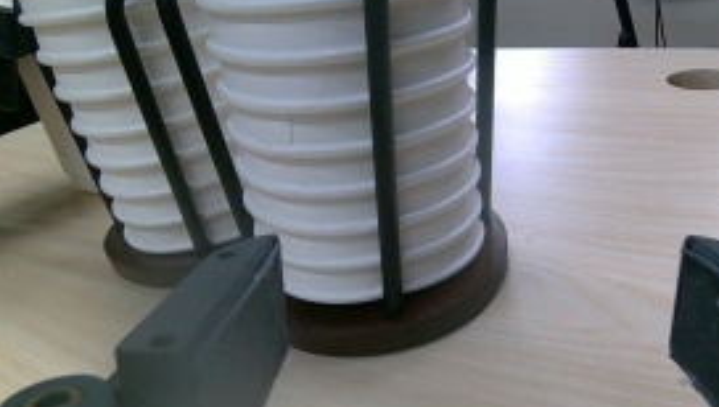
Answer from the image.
I need the actual distance from the holder at (400, 302) to the point at (442, 278), not the on-screen one.
Approximately 2.1 cm
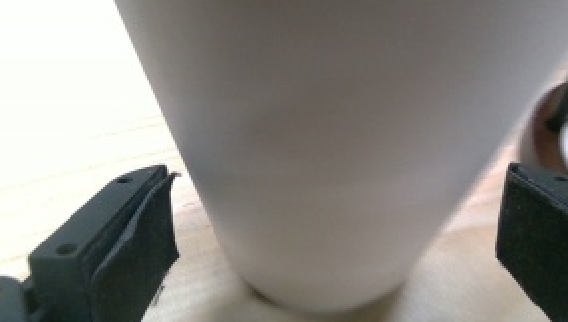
I need the actual distance from the point at (20, 146) to the point at (110, 142), not the on-screen one.
Approximately 3.8 cm
